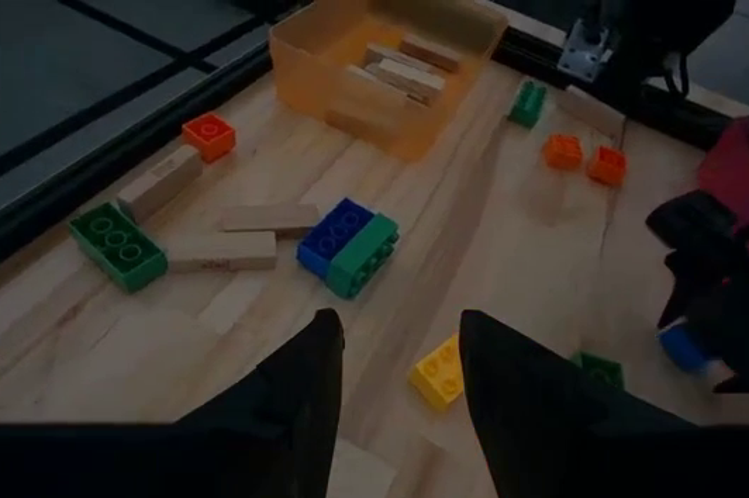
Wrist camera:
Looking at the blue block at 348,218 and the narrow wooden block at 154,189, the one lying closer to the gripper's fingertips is the blue block.
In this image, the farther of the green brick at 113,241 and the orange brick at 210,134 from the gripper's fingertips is the orange brick.
